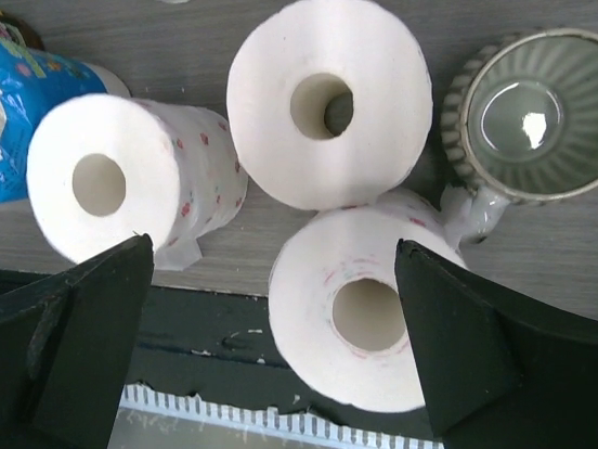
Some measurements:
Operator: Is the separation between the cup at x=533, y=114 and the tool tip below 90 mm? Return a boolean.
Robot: false
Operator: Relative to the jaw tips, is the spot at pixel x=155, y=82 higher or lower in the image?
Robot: higher
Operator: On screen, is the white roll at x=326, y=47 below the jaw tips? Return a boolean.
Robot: false
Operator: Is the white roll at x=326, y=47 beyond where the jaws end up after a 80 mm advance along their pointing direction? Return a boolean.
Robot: true
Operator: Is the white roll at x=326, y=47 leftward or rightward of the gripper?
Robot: right
